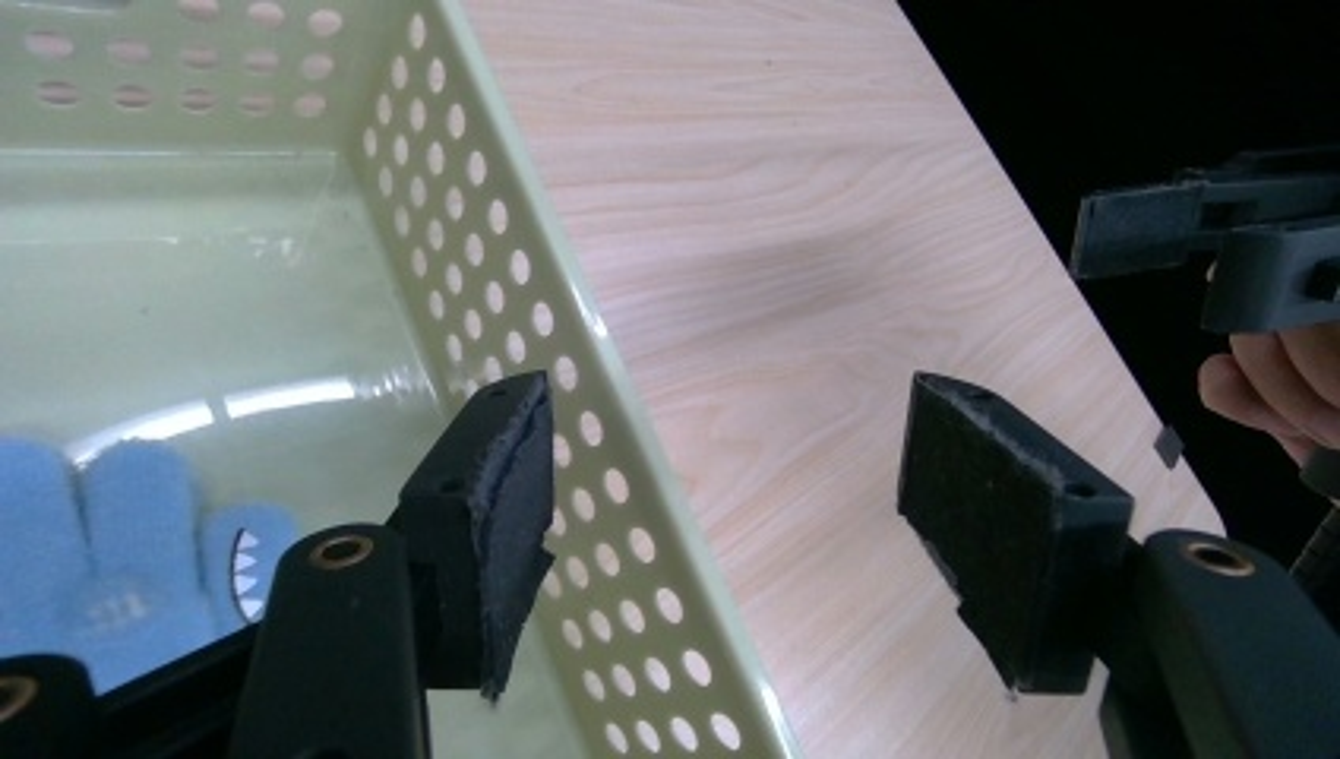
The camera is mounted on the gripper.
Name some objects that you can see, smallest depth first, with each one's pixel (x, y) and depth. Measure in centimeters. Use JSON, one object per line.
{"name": "blue plush toy", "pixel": [109, 564], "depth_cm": 14.3}
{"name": "green plastic basket", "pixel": [279, 245], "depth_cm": 20.7}

